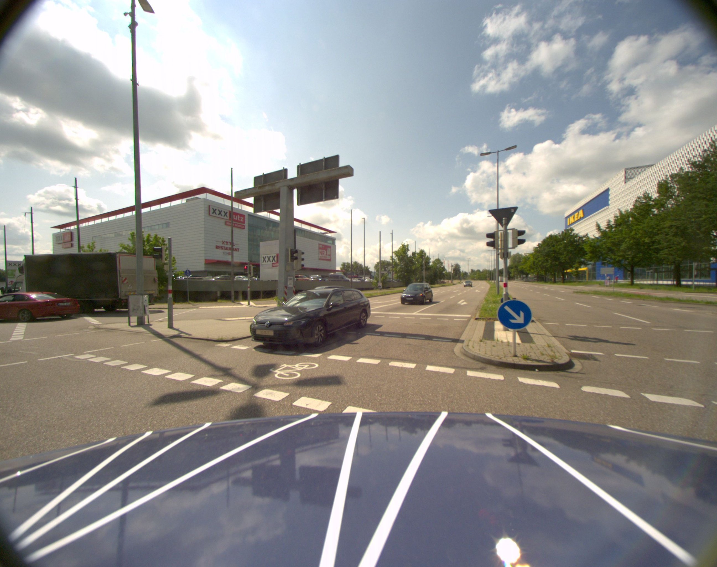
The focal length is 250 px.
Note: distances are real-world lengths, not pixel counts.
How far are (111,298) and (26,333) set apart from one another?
5.60m

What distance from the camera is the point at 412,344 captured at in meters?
8.08

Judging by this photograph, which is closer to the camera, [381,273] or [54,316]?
[54,316]

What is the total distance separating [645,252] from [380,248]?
39803 millimetres

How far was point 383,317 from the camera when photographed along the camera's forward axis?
47.2ft

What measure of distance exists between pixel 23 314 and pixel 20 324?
1.07 m

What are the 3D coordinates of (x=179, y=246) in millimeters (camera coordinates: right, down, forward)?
(-57289, -12527, 79836)

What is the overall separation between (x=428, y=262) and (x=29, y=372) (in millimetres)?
71328

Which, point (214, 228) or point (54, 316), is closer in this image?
point (54, 316)

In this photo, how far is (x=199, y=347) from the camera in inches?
291

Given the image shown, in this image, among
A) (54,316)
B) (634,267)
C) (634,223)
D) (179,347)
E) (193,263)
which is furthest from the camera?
(193,263)

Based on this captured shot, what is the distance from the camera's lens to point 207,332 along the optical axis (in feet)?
30.8

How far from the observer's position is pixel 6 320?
11.9 m

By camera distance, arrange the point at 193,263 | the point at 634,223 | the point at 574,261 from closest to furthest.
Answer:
the point at 634,223 < the point at 574,261 < the point at 193,263

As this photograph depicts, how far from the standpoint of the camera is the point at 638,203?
1560 inches

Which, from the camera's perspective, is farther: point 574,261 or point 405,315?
point 574,261

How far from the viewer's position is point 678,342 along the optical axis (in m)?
7.69

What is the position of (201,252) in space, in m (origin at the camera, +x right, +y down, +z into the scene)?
(-47.17, -10.08, 75.02)

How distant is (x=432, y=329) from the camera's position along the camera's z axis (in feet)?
34.6

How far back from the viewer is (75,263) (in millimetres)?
15281

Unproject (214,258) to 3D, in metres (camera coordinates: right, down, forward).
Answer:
(-44.41, -8.31, 76.79)

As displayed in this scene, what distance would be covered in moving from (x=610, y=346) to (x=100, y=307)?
1003 inches

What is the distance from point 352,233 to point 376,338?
27032 millimetres
